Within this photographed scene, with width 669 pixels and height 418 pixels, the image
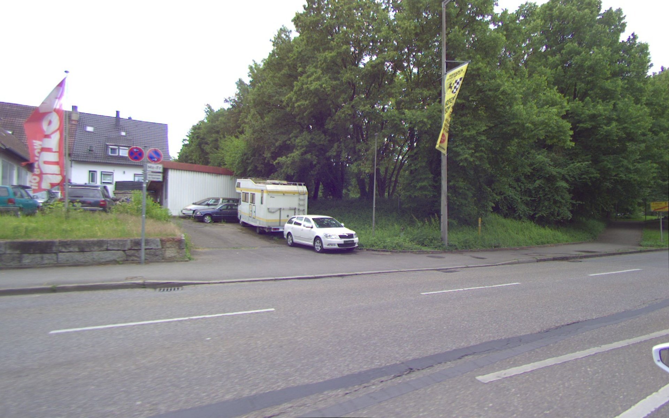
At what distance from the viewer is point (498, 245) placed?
686 inches

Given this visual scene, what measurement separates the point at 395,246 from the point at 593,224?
89.0 feet

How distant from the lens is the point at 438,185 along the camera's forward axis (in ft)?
58.8

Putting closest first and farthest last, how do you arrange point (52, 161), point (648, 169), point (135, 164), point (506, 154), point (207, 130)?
point (52, 161) < point (506, 154) < point (648, 169) < point (135, 164) < point (207, 130)

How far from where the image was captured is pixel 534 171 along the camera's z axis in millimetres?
24287

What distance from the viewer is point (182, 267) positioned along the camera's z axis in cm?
895

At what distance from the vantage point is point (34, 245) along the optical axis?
878 centimetres

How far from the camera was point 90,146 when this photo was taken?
4170 cm

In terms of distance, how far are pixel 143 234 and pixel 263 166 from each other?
55.0ft

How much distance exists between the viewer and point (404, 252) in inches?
541

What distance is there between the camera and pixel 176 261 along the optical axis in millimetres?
9783

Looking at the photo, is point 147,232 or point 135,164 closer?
point 147,232

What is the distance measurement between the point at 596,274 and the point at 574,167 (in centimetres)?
1838

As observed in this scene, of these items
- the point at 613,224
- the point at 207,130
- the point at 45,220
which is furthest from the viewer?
the point at 207,130

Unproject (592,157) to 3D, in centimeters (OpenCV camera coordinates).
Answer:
(1852, -373, 2484)

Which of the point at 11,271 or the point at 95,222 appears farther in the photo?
the point at 95,222

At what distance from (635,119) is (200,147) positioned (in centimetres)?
5300

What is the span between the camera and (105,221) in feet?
37.0

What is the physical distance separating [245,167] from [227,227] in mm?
7723

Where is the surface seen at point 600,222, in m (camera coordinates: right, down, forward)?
(25.94, 1.04, 33.84)

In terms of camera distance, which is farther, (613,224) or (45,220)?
(613,224)

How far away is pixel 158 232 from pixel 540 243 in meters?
18.8

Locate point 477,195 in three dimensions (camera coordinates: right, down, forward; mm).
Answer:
(8446, -946, 20668)
